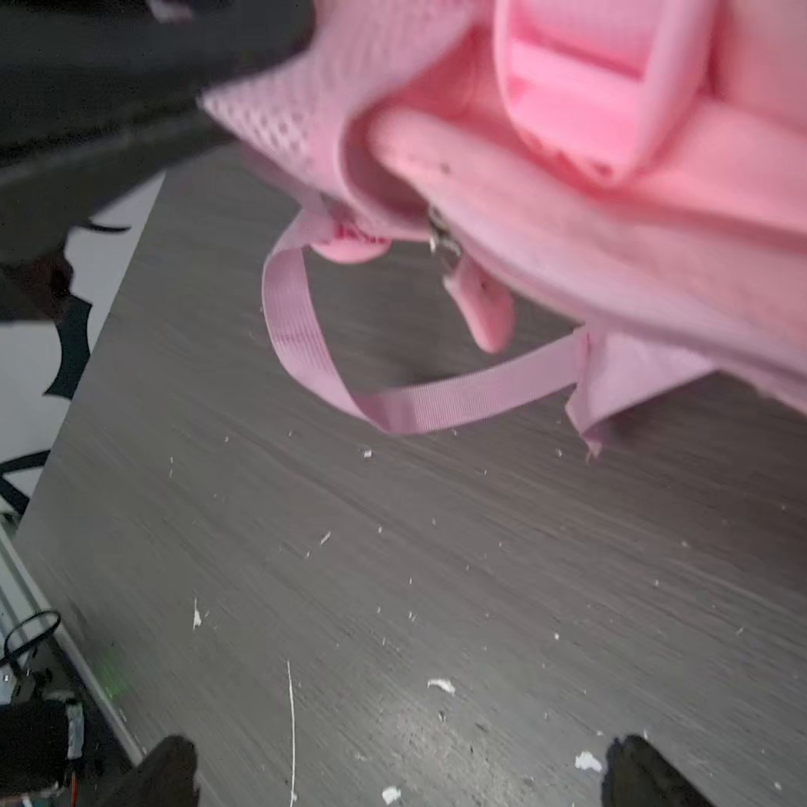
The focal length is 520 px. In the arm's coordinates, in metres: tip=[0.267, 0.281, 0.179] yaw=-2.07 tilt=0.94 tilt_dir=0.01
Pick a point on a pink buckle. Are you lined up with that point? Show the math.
Pink buckle: pixel (599, 65)
Where the gripper would land if lowered vertically: (612, 692)
Offset right in the image ≈ 0.053 m, after correcting for the viewing angle (in raw pixels, the point is left of the landing spot)
Offset up in the image ≈ 0.096 m
Image right, in the arm's axes = (cos(yaw), sin(yaw)) = (cos(-2.07), sin(-2.07)) = (-0.479, -0.878)
Image up, in the arm's axes = (-sin(yaw), cos(yaw)) = (0.878, -0.479)
Move = offset right × image right + offset up × image up = 0.053 × (-0.479, -0.878) + 0.096 × (0.878, -0.479) = (0.059, -0.093) m
New position = tip + move = (0.267, 0.281) + (0.059, -0.093) = (0.326, 0.188) m
Distance to move = √(0.059² + (-0.093)²) = 0.110 m
Lined up (within 0.02 m)? 0.110 ≥ 0.02, so no
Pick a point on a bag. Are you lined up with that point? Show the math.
Bag: pixel (696, 222)
Where the gripper would land if lowered vertically: (612, 692)
Offset right in the image ≈ 0.061 m
Offset up in the image ≈ 0.074 m
Image right, in the arm's axes = (cos(yaw), sin(yaw)) = (cos(-2.07), sin(-2.07)) = (-0.479, -0.878)
Image up, in the arm's axes = (-sin(yaw), cos(yaw)) = (0.878, -0.479)
Move = offset right × image right + offset up × image up = 0.061 × (-0.479, -0.878) + 0.074 × (0.878, -0.479) = (0.036, -0.089) m
New position = tip + move = (0.267, 0.281) + (0.036, -0.089) = (0.303, 0.192) m
Distance to move = √(0.036² + (-0.089)²) = 0.096 m
Lined up (within 0.02 m)? 0.096 ≥ 0.02, so no
